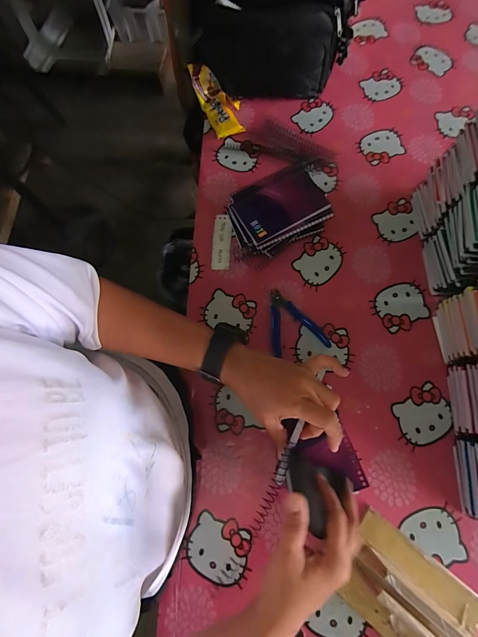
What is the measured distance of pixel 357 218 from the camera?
0.525 metres

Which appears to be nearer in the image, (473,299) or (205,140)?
(473,299)

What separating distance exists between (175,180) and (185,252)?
584 mm

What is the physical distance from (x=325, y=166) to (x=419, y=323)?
12.67 inches

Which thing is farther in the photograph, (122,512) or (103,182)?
(103,182)

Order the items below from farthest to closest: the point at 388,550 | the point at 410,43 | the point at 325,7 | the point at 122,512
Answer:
the point at 410,43 > the point at 325,7 > the point at 388,550 > the point at 122,512

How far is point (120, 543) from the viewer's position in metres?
0.208

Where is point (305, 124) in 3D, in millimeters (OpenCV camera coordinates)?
(130, -378, 587)

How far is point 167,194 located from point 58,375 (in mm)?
1504

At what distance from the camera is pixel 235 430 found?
0.434 meters

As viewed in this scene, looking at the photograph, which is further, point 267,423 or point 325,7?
point 325,7

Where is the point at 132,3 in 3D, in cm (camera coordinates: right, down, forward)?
(-55.5, -163.8, 156.7)

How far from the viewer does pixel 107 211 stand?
152.0cm

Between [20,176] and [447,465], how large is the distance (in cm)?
145.9

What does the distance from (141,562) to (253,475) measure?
0.213m

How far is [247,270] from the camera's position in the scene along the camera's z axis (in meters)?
0.499

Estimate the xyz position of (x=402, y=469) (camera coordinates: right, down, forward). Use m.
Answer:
(0.222, 0.204, 0.408)

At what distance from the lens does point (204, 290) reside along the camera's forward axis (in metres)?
0.498

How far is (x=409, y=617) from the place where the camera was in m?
0.303

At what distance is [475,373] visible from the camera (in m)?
0.389

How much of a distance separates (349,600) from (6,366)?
455mm

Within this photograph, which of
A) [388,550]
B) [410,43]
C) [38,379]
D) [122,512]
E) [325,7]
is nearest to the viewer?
[38,379]

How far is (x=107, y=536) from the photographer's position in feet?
0.656
